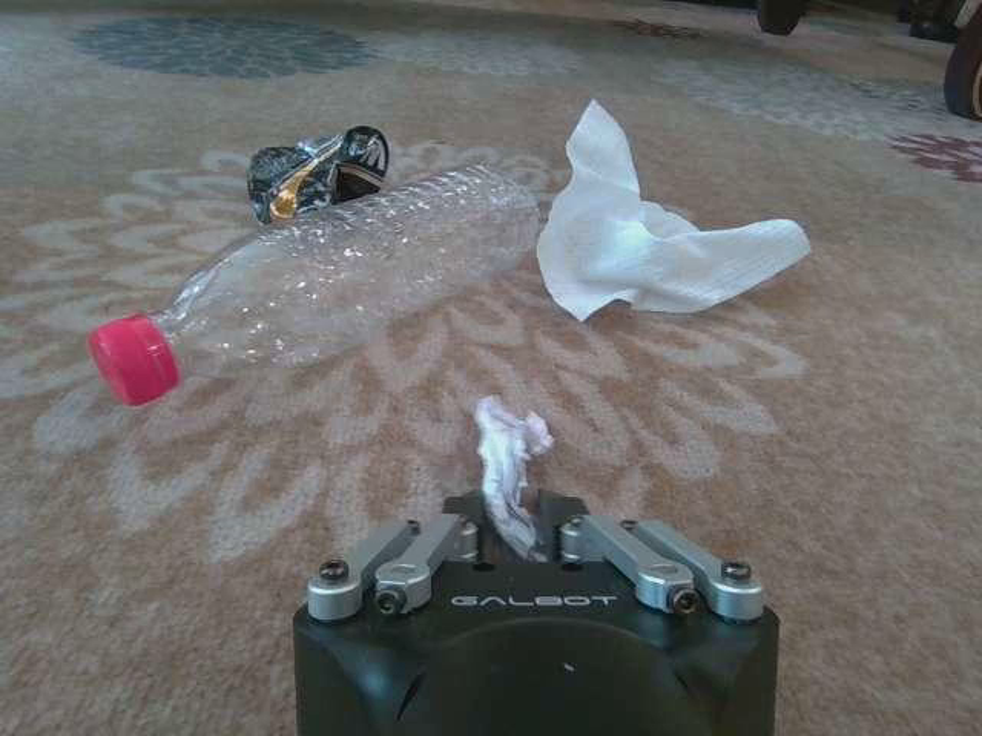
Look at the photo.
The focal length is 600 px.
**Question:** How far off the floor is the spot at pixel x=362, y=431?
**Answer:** 0.0 inches

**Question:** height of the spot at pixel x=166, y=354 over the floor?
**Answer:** 1.5 inches

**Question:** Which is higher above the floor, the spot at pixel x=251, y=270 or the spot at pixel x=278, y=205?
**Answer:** the spot at pixel x=251, y=270

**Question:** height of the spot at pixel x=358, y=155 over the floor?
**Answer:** 1.9 inches

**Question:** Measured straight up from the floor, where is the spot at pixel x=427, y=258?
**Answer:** 1.2 inches

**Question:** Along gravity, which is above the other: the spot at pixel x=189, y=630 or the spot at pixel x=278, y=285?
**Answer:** the spot at pixel x=278, y=285

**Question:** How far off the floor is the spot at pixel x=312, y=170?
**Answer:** 1.3 inches

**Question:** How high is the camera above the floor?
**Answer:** 6.9 inches

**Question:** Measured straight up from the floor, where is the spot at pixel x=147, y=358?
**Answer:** 1.5 inches

